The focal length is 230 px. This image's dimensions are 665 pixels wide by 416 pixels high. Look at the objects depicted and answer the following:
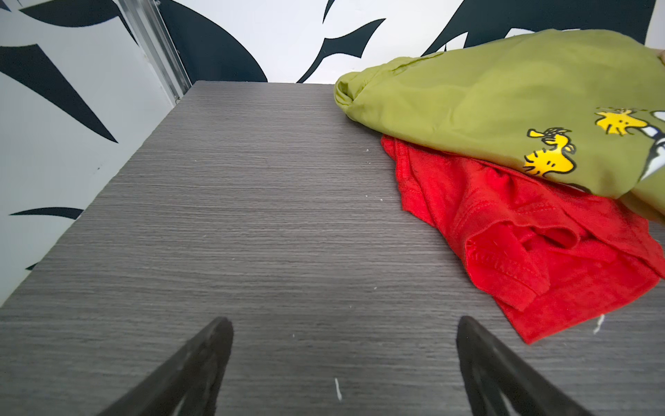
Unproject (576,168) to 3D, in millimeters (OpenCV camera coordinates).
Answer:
(186, -22, 183)

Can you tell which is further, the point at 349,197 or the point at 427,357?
the point at 349,197

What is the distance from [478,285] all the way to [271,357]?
0.498 feet

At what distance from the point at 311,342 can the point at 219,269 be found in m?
0.09

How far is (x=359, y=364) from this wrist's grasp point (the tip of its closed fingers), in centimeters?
7.2

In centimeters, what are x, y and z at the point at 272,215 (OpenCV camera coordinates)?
(-6.4, 1.4, 21.8)

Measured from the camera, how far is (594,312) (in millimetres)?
165

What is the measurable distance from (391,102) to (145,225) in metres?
0.26

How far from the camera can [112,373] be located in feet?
0.47

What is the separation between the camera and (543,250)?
0.18 m

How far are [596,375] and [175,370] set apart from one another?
22.8cm

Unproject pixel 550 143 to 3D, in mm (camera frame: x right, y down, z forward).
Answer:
(168, -42, 186)

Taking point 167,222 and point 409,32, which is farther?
point 409,32

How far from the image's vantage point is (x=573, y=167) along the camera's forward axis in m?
0.18

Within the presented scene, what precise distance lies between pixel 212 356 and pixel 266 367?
77mm

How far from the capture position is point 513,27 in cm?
35.7

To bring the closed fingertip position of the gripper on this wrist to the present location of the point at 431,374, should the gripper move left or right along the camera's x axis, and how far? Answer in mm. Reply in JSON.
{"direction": "right", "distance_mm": 56}

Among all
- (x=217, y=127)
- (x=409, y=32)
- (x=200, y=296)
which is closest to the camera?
(x=200, y=296)

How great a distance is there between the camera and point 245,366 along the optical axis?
145mm

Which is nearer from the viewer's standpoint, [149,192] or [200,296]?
[200,296]

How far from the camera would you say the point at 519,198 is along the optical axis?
19.1cm

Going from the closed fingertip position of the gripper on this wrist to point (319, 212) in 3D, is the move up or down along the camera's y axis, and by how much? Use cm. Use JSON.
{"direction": "up", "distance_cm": 3.9}

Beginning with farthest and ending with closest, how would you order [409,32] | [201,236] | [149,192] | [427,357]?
1. [409,32]
2. [149,192]
3. [201,236]
4. [427,357]

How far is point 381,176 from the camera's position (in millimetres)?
250

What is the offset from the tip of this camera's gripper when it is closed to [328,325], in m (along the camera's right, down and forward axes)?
(-0.008, 0.031, 0.066)

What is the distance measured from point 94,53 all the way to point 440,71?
1.383 ft

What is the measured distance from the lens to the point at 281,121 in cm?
31.5
